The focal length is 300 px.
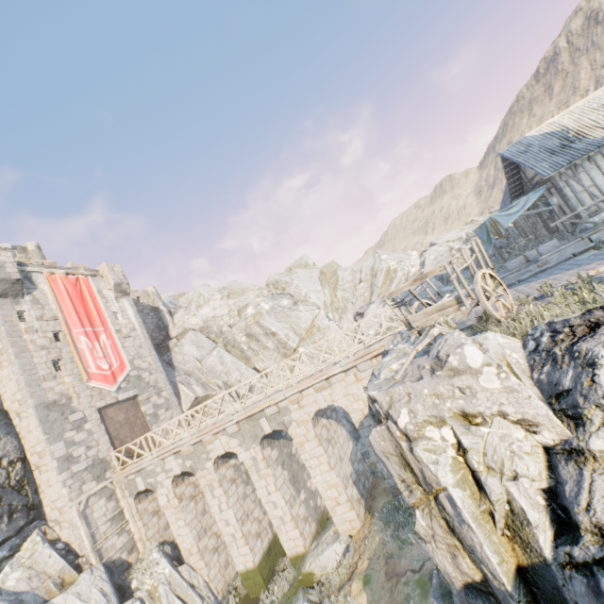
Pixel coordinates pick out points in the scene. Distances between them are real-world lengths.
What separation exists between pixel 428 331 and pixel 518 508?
351 cm

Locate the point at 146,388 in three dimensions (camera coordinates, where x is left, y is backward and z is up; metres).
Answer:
(11.44, -22.25, -6.36)

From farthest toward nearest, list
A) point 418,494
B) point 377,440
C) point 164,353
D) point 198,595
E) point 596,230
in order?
point 164,353, point 198,595, point 596,230, point 377,440, point 418,494

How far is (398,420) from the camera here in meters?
4.38

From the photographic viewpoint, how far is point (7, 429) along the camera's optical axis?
15.9 meters

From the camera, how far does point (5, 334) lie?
16422mm

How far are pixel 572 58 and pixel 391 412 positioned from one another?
114147 millimetres

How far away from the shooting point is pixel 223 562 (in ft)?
54.7

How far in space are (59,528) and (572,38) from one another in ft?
421

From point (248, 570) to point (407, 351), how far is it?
1570 cm

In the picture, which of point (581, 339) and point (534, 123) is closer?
point (581, 339)

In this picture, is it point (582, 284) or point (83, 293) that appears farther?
point (83, 293)

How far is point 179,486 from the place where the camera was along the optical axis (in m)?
16.7

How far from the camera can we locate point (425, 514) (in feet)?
14.4

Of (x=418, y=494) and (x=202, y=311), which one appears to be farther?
(x=202, y=311)

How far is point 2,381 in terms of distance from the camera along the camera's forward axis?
16.6 m

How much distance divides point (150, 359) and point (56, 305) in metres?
7.30

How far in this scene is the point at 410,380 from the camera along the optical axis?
4.63 m

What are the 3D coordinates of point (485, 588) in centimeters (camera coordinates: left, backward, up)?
(-230, -378, -359)

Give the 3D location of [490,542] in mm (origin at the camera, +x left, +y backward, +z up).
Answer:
(-2048, -3285, -2613)

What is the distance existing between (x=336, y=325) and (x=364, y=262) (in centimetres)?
923

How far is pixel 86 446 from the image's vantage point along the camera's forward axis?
55.9ft

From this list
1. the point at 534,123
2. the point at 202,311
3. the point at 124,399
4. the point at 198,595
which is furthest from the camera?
the point at 534,123
